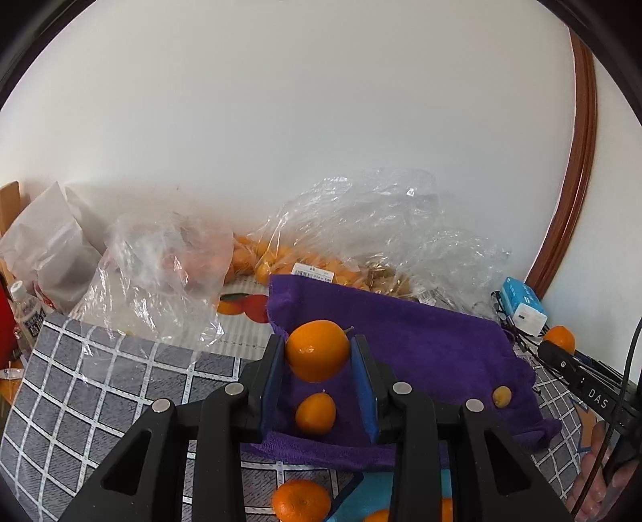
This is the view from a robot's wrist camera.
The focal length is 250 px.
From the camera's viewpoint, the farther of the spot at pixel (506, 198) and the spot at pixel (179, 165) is the spot at pixel (506, 198).
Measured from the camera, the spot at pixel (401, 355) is 273 millimetres away.
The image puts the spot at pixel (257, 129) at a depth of 317 millimetres.
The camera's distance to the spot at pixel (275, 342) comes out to 107 millimetres.
